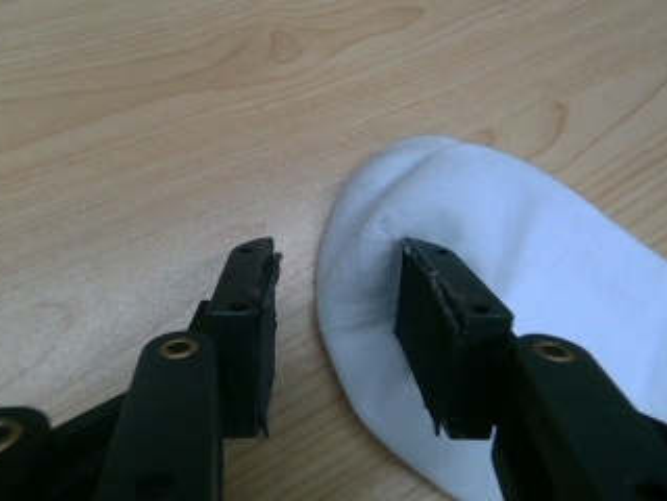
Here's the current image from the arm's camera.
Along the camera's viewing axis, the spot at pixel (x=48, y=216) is 110 millimeters out.
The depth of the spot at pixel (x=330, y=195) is 130 millimeters.
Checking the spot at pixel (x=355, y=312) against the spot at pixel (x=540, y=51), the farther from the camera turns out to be the spot at pixel (x=540, y=51).
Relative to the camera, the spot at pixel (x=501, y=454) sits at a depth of 72 millimeters.
